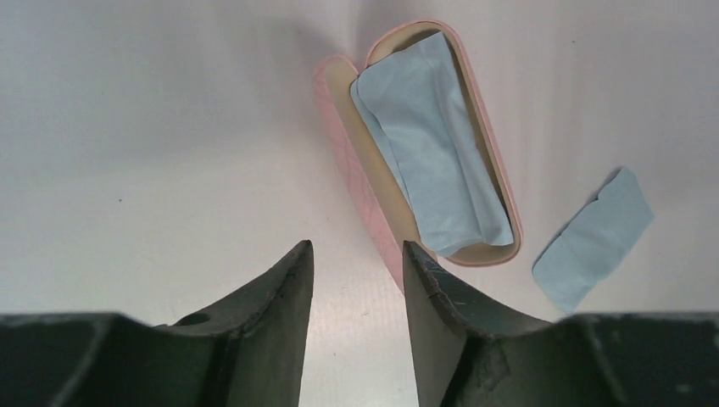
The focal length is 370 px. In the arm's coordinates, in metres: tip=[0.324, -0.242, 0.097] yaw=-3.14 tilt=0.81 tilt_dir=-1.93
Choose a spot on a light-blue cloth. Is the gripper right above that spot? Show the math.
Light-blue cloth: at (405, 91)
Going straight down, the gripper lands at: (309, 216)
Offset right in the image ≈ 0.056 m
Offset up in the image ≈ 0.077 m
Image right, in the arm's axes = (cos(yaw), sin(yaw)) = (cos(-3.14), sin(-3.14)) = (-1.000, -0.002)
Image up, in the arm's axes = (-sin(yaw), cos(yaw)) = (0.002, -1.000)
Move = offset right * image right + offset up * image up = 0.056 * (-1.000, -0.002) + 0.077 * (0.002, -1.000) = (-0.056, -0.077) m
New position = tip + move = (0.324, -0.242) + (-0.056, -0.077) = (0.268, -0.319) m
Distance to move = sqrt((-0.056)^2 + (-0.077)^2) = 0.095 m
Lined up (within 0.02 m)? 0.095 >= 0.02, so no
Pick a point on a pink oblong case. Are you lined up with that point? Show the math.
Pink oblong case: at (385, 212)
Going straight down, the gripper lands at: (309, 216)
Offset right in the image ≈ 0.053 m
Offset up in the image ≈ 0.000 m
Image right, in the arm's axes = (cos(yaw), sin(yaw)) = (cos(-3.14), sin(-3.14)) = (-1.000, -0.002)
Image up, in the arm's axes = (-sin(yaw), cos(yaw)) = (0.002, -1.000)
Move = offset right * image right + offset up * image up = 0.053 * (-1.000, -0.002) + 0.000 * (0.002, -1.000) = (-0.053, 0.000) m
New position = tip + move = (0.324, -0.242) + (-0.053, 0.000) = (0.271, -0.242) m
Distance to move = sqrt((-0.053)^2 + 0.000^2) = 0.053 m
Lined up (within 0.02 m)? 0.053 >= 0.02, so no
